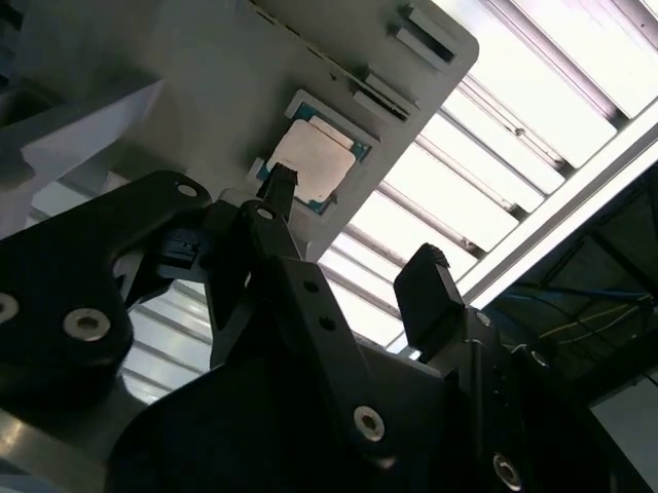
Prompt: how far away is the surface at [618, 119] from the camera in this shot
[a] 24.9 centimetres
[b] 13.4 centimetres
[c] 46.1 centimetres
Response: a

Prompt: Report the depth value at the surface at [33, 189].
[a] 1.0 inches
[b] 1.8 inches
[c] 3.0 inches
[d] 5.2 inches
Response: d

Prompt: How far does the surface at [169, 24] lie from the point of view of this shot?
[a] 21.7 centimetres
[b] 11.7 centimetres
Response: a

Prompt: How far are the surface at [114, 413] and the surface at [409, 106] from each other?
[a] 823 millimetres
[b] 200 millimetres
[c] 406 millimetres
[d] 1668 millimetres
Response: b

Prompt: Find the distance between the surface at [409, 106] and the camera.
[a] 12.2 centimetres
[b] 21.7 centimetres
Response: b

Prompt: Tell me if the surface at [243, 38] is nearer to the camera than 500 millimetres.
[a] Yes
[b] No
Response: a

